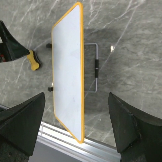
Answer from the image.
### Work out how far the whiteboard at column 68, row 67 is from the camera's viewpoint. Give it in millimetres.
323 millimetres

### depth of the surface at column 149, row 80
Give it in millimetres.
359 millimetres

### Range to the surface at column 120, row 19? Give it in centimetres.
37.0 centimetres

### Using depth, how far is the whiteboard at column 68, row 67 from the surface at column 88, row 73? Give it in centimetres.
11.5 centimetres

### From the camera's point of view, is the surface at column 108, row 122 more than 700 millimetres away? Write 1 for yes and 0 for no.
0

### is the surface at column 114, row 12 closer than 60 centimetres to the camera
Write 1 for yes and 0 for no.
1

